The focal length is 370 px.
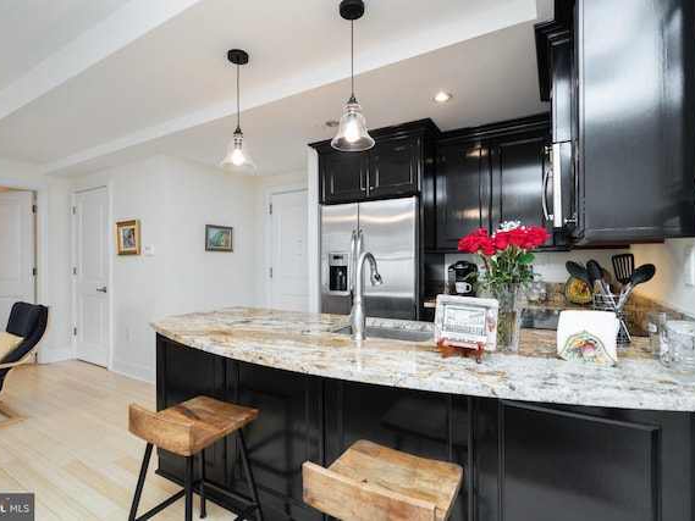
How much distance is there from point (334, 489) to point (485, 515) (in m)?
0.59

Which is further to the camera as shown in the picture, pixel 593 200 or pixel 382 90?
pixel 382 90

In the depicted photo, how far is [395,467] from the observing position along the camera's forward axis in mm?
1096

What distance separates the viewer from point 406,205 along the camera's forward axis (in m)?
3.05

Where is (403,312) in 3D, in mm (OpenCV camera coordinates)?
(457, 429, 3040)

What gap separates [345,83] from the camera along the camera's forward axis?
2.30 metres

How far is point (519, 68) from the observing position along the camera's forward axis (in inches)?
84.4

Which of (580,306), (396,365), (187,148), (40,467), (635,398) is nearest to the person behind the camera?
(635,398)

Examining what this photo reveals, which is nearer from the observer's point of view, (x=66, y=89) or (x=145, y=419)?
(x=145, y=419)

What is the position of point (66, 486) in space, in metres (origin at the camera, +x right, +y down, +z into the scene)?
(-1.57, 1.26, 2.04)

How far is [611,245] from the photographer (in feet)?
9.35

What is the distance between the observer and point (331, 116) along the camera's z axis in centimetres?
282

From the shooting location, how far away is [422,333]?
1.86 m

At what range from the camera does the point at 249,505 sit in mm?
1570

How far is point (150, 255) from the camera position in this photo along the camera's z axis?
3.81 m

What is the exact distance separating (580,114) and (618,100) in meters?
0.11

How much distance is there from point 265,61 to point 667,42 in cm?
192

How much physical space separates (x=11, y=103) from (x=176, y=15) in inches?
81.7

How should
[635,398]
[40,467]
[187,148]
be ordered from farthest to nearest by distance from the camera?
[187,148] > [40,467] > [635,398]

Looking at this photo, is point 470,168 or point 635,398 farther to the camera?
point 470,168

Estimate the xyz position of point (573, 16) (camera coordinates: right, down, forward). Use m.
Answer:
(0.90, -0.98, 1.50)

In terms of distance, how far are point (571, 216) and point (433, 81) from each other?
119cm

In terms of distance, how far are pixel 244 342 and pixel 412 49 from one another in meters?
1.74
